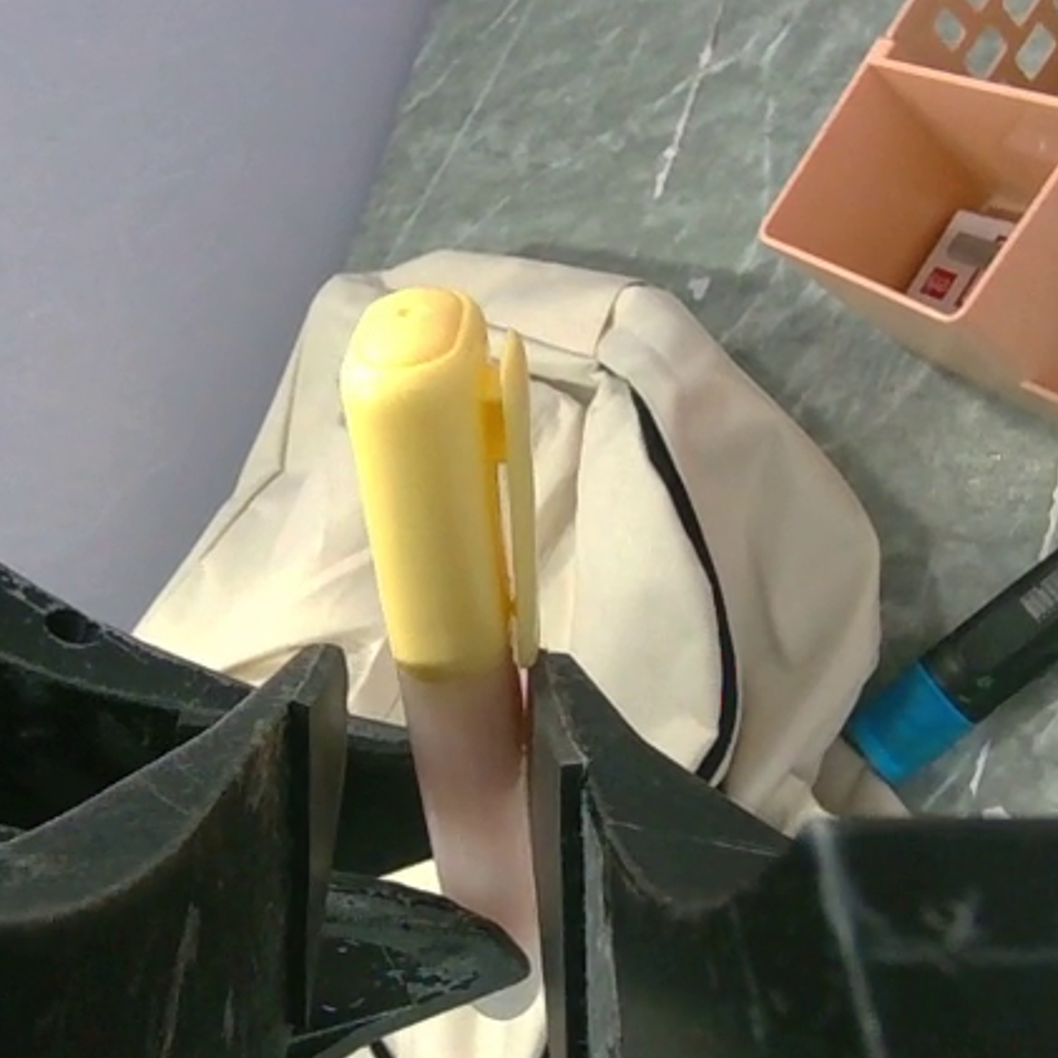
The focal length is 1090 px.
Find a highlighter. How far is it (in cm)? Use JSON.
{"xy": [438, 405], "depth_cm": 10.8}
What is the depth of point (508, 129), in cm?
63.6
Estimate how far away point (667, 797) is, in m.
0.09
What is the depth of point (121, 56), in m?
0.66
